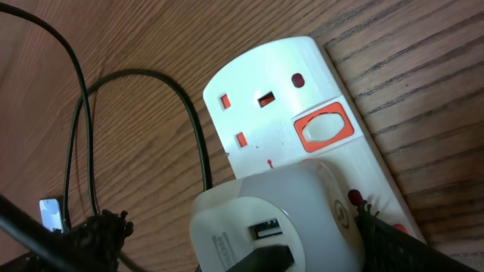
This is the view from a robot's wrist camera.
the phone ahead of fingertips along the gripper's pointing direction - 18.9 centimeters
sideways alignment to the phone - 26.2 centimeters left
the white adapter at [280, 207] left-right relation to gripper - right
